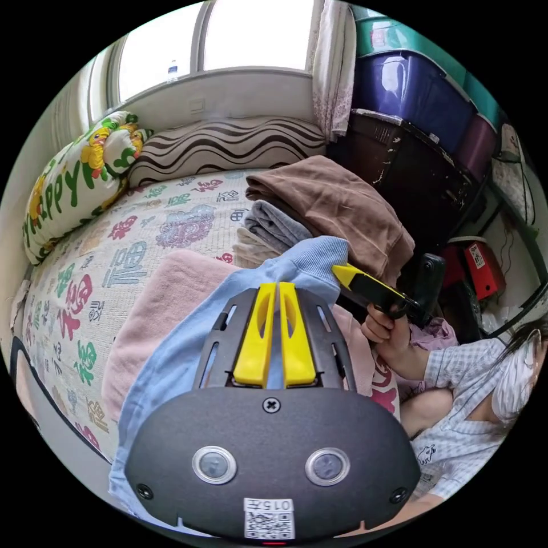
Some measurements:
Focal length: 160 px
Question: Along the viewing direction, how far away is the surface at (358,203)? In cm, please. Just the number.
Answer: 28.9

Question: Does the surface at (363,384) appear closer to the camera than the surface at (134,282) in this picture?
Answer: Yes.

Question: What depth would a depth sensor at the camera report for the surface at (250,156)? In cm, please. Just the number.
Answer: 58.0

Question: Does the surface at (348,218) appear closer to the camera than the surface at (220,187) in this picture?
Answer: Yes.

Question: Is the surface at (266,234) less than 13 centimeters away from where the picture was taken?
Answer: No.

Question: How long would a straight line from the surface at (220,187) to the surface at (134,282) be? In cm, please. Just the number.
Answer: 44.3

